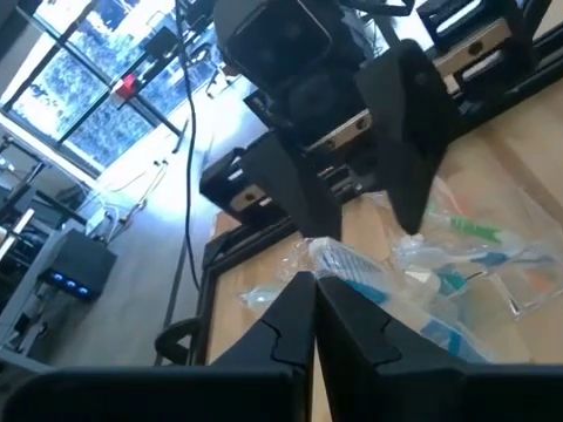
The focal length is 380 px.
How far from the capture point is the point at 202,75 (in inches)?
169.74

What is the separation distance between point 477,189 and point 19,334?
363.3 cm

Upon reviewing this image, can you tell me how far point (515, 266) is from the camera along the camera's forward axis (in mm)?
355

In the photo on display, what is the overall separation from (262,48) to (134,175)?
4654 mm

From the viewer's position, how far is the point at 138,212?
402.8 centimetres

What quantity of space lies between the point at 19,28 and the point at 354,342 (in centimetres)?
494.0

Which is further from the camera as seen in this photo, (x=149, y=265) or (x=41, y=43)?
(x=41, y=43)

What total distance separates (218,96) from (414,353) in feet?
15.375

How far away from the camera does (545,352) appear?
298 millimetres

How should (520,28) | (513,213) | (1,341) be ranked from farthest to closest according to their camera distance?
(1,341)
(513,213)
(520,28)

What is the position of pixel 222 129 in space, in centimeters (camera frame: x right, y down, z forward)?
(-57.9, -79.3, 371.1)

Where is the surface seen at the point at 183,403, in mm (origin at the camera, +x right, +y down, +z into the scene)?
(-9, 18, 35)

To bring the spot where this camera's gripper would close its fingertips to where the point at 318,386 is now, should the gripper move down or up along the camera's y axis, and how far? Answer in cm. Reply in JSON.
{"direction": "down", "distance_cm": 17.3}

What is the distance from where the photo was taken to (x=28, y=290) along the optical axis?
2997 millimetres

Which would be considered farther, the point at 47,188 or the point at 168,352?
the point at 47,188

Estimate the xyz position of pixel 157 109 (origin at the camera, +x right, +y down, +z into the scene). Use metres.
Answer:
(-1.423, -1.164, 4.361)

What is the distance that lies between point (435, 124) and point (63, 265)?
3.610 meters

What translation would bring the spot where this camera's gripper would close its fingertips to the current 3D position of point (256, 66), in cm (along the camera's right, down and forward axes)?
(-2.3, -9.4, 8.4)

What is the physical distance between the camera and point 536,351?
0.994 ft

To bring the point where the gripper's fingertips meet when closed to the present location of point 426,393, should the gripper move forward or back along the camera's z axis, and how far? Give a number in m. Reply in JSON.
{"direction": "back", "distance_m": 0.066}

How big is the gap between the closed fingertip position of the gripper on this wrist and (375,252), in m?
0.385

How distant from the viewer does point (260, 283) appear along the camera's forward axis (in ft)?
1.934

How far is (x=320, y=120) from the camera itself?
0.666 feet

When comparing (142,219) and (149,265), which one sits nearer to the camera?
(149,265)

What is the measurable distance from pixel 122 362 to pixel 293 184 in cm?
262.9

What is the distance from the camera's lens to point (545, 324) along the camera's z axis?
12.21 inches

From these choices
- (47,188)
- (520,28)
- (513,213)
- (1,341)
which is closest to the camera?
(520,28)
